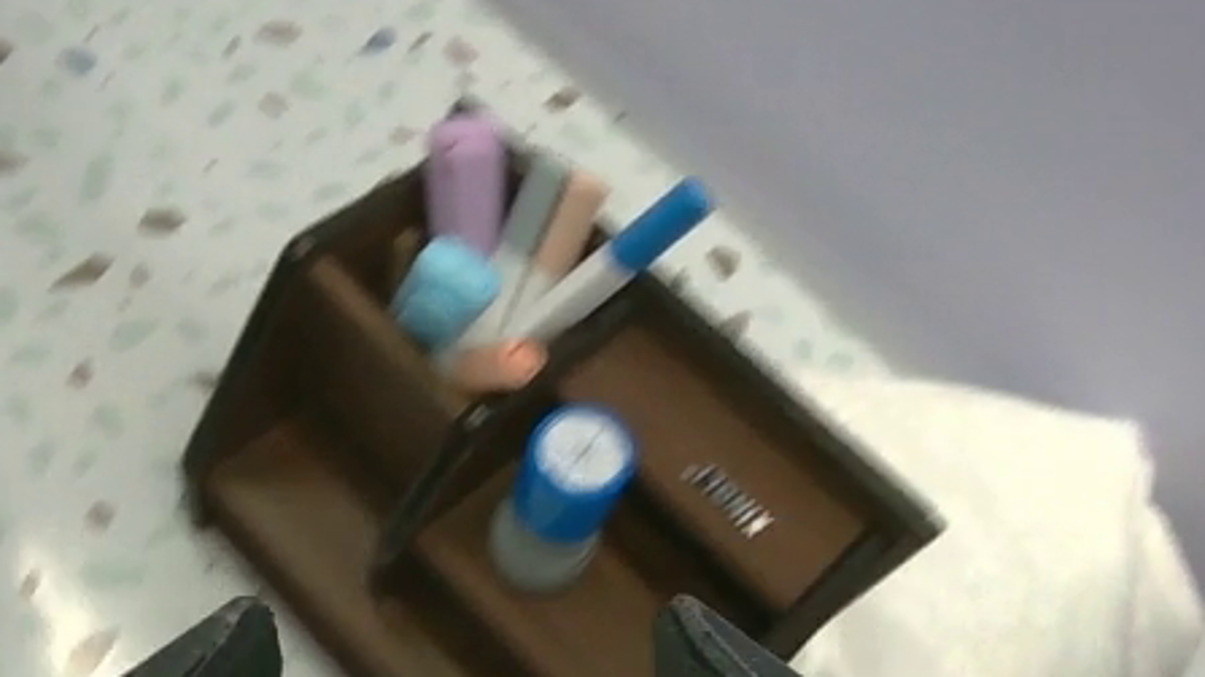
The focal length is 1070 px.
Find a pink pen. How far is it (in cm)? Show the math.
Location: (465, 173)
Edges: (424, 179), (508, 179)
Size in the image = 508 - 424 = 84 px
Real size ≈ 2.6 cm
Distance from the camera = focal length · real size / size in the image = 1070 · 2.6 / 84 = 33.1 cm
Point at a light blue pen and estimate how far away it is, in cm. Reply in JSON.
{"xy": [446, 295], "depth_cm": 28.7}
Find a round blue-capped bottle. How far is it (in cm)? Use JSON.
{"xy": [562, 492], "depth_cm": 27.6}
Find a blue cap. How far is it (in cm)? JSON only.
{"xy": [626, 257], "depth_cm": 30.0}
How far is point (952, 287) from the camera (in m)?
0.514
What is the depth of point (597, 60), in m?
0.602
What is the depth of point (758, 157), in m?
0.560
